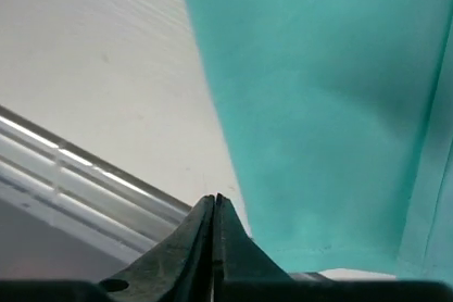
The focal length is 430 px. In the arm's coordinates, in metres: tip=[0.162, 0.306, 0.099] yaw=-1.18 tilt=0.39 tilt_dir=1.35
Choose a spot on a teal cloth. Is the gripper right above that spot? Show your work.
Teal cloth: at (381, 35)
Where the gripper would land: (275, 91)
Gap right in the picture ≈ 0.044 m
Gap up in the picture ≈ 0.035 m
Picture right, in the arm's axes = (cos(yaw), sin(yaw)) = (cos(-1.18), sin(-1.18)) = (0.381, -0.925)
Picture up, in the arm's axes = (-sin(yaw), cos(yaw)) = (0.925, 0.381)
Move = gap right × picture right + gap up × picture up = 0.044 × (0.381, -0.925) + 0.035 × (0.925, 0.381) = (0.049, -0.027) m
New position = tip + move = (0.162, 0.306) + (0.049, -0.027) = (0.211, 0.279) m
Length of the move = √(0.049² + (-0.027)²) = 0.056 m
Lined up (within 0.02 m)? 0.056 ≥ 0.02, so no
